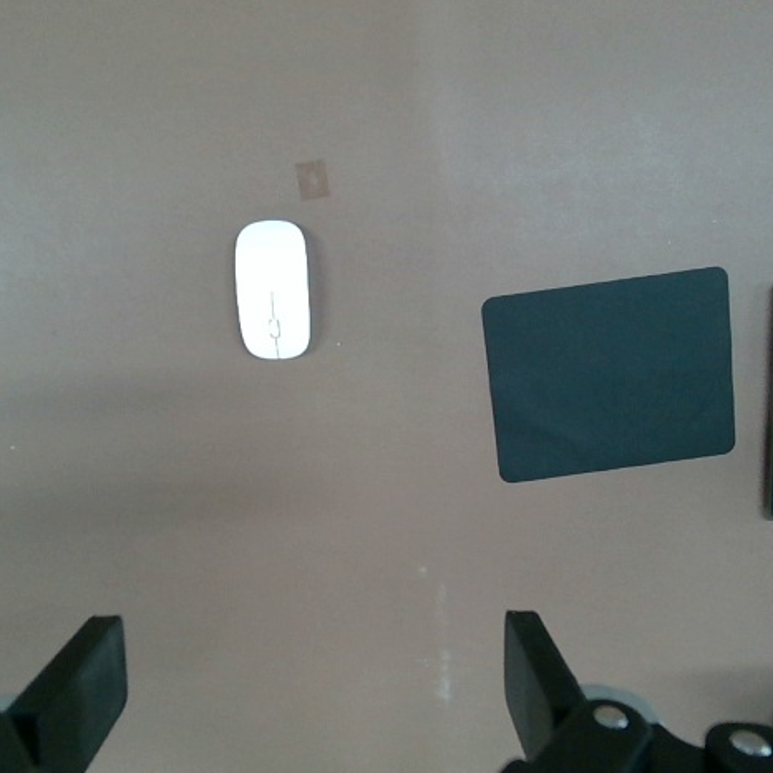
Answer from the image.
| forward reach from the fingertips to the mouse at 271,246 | 0.373m |
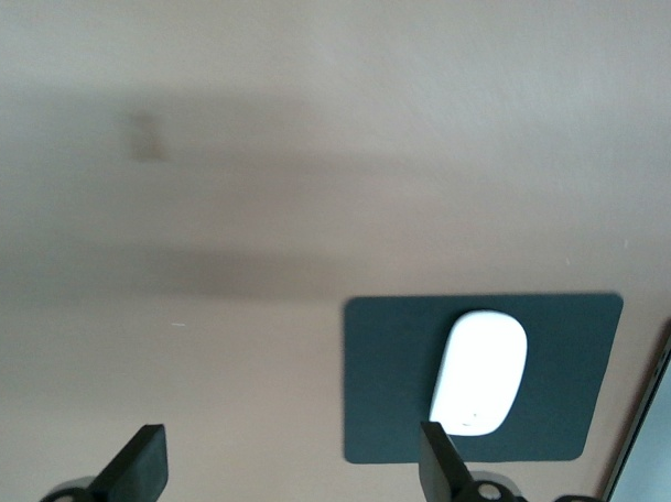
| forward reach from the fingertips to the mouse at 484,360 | 0.149m |
